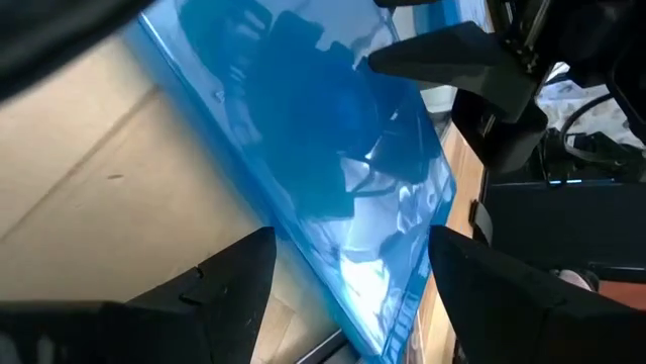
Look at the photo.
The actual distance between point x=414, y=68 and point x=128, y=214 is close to 0.13 m.
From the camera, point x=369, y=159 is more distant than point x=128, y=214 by 0.09 m.
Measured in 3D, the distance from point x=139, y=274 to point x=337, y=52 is 0.13 m.
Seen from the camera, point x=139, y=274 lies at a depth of 0.09 m.
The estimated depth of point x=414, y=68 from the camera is 0.15 m.
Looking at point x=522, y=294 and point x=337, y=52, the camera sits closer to point x=522, y=294.
